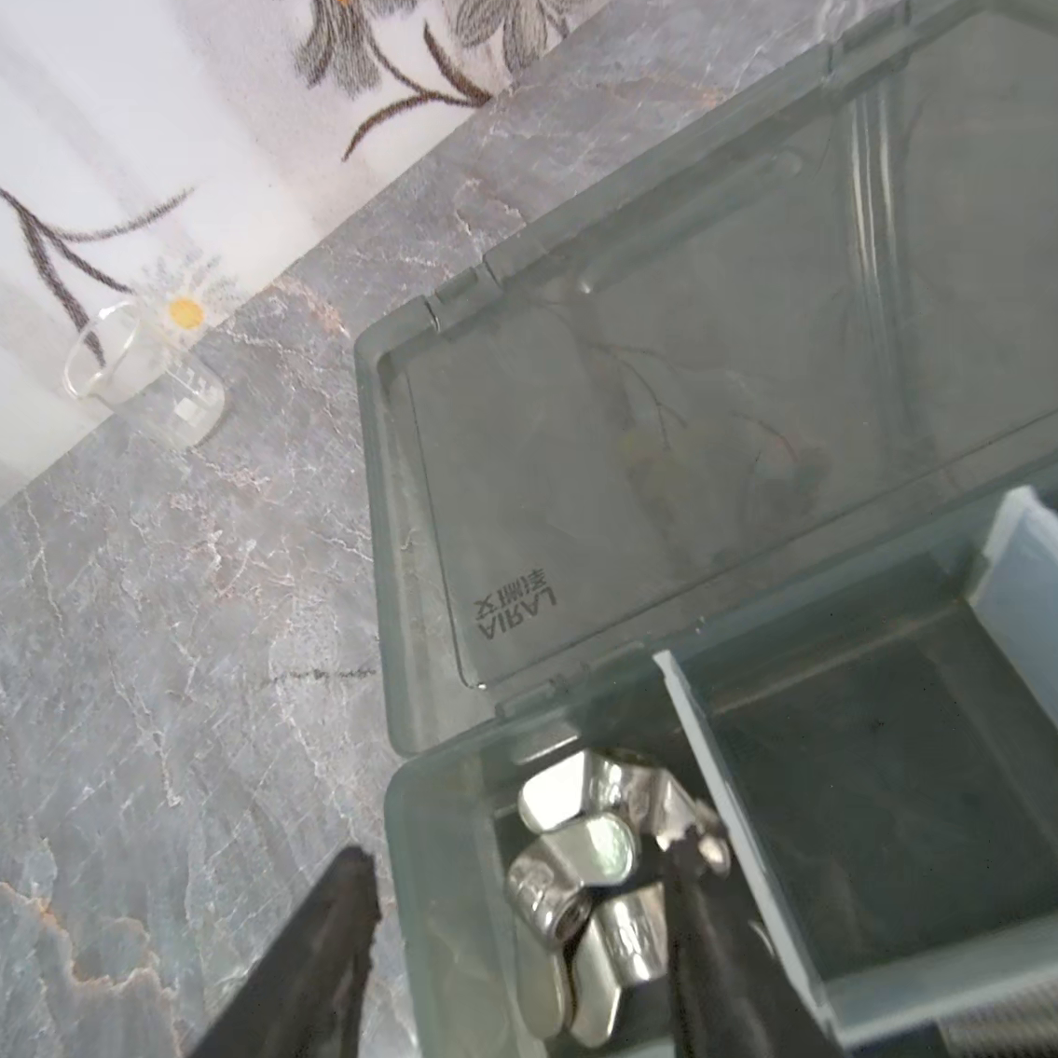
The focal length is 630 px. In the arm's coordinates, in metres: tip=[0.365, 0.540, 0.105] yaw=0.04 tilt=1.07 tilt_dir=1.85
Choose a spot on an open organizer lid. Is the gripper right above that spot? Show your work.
Open organizer lid: at (706, 403)
Where the gripper would land: (608, 911)
Error right in the picture ≈ 0.041 m
Error up in the picture ≈ 0.141 m
Picture right, in the arm's axes = (cos(yaw), sin(yaw)) = (cos(0.04), sin(0.04)) = (0.999, 0.040)
Picture up, in the arm's axes = (-sin(yaw), cos(yaw)) = (-0.040, 0.999)
Move = error right × picture right + error up × picture up = 0.041 × (0.999, 0.040) + 0.141 × (-0.040, 0.999) = (0.035, 0.142) m
New position = tip + move = (0.365, 0.540) + (0.035, 0.142) = (0.400, 0.682) m
Length of the move = √(0.035² + 0.142²) = 0.146 m
Lined up (within 0.02 m)? 0.146 ≥ 0.02, so no
